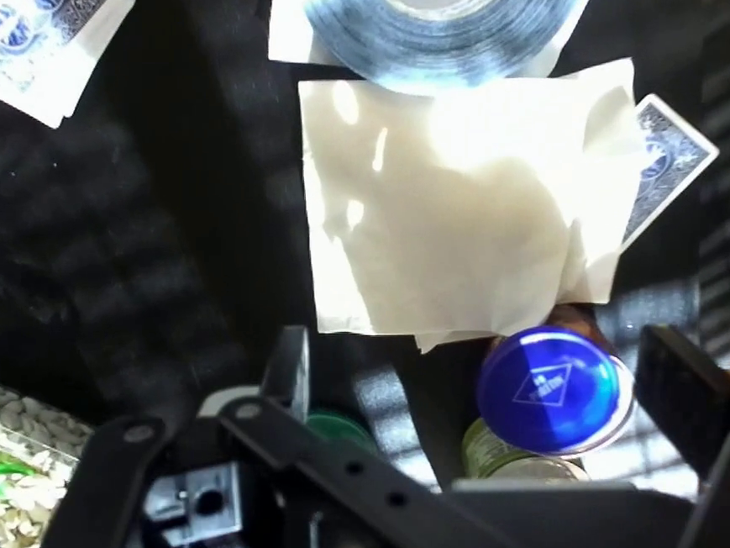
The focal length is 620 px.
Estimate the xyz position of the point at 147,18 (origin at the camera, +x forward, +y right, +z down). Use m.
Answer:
(0.352, -0.124, -0.146)

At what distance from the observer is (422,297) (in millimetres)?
427

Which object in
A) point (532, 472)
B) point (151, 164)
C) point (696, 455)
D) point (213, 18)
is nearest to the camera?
point (696, 455)

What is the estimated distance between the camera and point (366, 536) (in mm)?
80

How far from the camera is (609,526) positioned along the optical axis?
0.287ft

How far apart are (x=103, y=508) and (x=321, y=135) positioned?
0.313m

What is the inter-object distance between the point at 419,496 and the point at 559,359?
33.1cm

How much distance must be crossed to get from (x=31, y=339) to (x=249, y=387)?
159 mm

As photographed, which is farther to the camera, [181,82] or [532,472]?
[532,472]

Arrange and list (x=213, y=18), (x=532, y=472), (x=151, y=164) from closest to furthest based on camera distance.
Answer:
1. (x=213, y=18)
2. (x=151, y=164)
3. (x=532, y=472)

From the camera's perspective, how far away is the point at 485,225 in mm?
403

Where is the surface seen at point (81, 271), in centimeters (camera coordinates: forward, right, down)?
(42.0, -19.4, -0.2)

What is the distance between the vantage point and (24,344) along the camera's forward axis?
44.5cm

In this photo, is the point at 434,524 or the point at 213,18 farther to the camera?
the point at 213,18

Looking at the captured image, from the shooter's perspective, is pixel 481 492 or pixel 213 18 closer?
pixel 481 492

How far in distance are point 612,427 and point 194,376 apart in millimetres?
297

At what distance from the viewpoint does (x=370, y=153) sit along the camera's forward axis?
15.06 inches

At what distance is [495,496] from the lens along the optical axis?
0.094m

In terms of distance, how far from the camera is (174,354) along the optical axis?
0.450 m

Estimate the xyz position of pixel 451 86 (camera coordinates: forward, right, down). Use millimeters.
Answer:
(326, 46, -99)

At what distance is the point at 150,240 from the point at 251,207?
0.239 ft

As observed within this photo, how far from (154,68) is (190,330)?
18.0 centimetres

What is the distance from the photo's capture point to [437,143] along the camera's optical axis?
380mm
